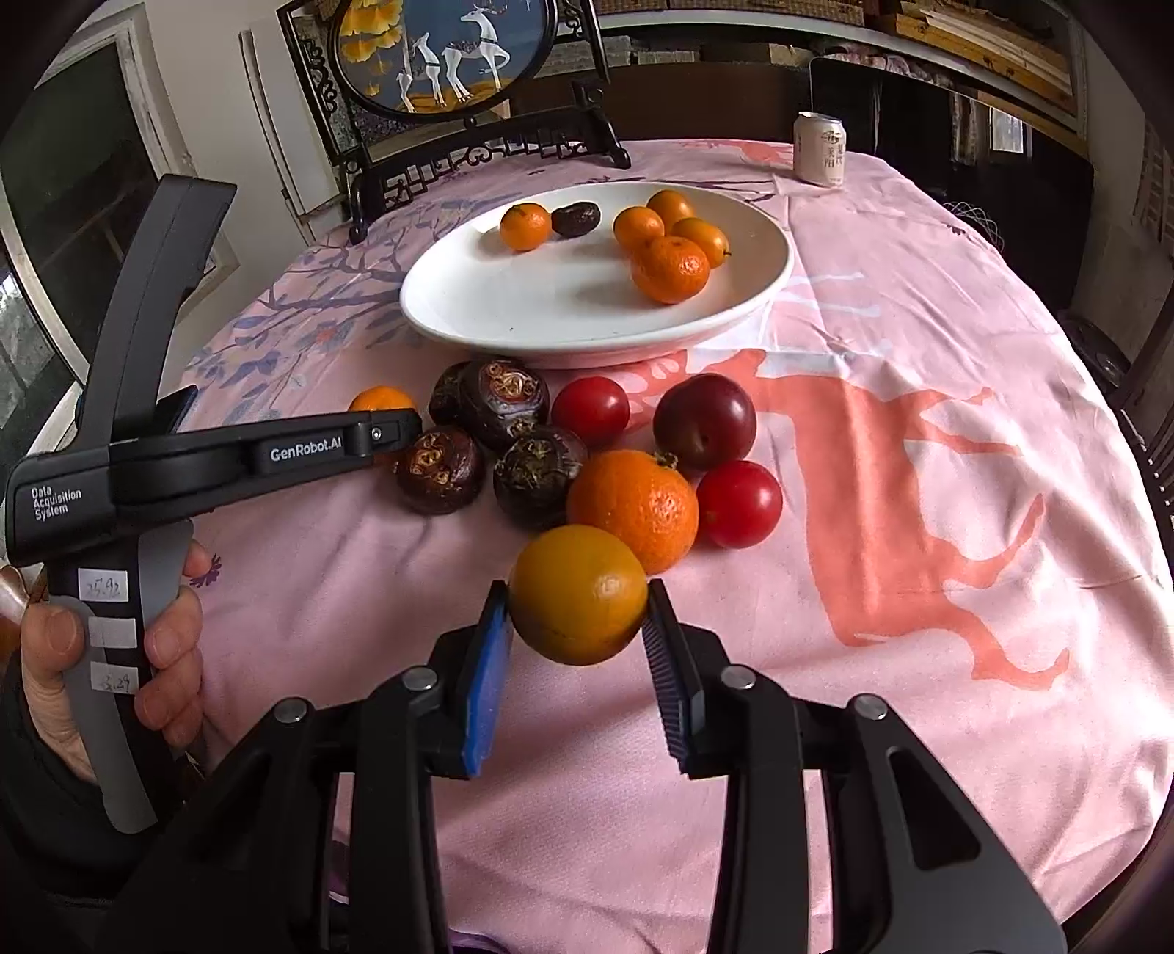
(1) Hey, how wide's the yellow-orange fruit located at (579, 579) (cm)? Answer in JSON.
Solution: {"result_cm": 3.4}
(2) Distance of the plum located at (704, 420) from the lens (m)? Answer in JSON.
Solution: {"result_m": 0.158}
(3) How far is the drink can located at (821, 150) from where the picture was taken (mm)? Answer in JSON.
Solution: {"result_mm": 355}
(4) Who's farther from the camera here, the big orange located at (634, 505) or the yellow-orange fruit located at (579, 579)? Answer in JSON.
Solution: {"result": "big orange"}
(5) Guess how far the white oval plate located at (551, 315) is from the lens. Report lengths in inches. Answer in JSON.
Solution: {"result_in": 10.2}
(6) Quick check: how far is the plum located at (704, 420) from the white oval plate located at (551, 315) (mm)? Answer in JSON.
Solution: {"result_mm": 141}
